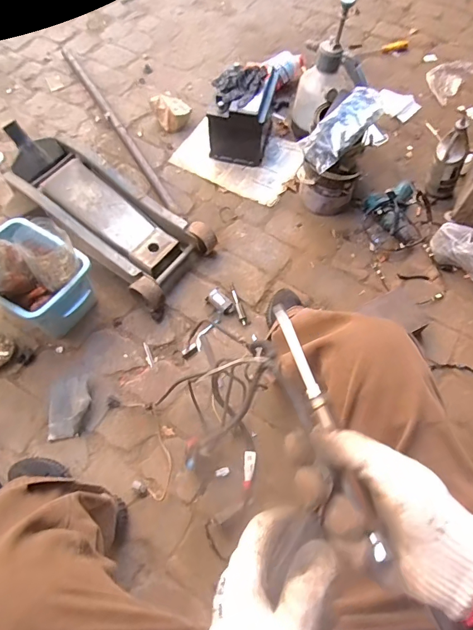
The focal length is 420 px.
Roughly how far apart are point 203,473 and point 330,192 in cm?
77.0

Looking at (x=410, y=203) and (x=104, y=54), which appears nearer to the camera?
(x=410, y=203)

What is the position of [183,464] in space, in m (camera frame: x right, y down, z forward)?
(-0.115, 0.326, 0.903)

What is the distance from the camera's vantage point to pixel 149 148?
129.3cm

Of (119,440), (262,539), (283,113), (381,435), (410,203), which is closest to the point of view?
(262,539)

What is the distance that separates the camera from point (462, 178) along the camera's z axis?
1.175m

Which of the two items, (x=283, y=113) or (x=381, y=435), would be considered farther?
(x=283, y=113)

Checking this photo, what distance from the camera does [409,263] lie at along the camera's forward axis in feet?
3.670

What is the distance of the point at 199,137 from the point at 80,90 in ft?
1.552

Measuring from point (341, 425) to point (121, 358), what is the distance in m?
0.645

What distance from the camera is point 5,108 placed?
1372 mm

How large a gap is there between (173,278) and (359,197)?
60.7 cm

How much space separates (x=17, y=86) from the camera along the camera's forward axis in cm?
141.0

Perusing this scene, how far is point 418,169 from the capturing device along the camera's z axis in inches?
48.66

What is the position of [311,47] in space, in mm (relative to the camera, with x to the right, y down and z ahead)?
(205, -734, 1136)

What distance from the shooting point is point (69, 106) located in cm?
137.2

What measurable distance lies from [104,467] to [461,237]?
3.325 ft

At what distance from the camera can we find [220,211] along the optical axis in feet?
3.929

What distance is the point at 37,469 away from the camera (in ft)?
2.834

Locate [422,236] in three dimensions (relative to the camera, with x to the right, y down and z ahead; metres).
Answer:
(0.516, -0.219, 1.152)

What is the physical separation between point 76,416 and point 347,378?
0.655 m

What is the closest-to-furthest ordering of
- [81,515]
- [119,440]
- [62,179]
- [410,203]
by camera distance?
[81,515] < [119,440] < [62,179] < [410,203]

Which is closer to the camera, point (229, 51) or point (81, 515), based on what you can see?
point (81, 515)
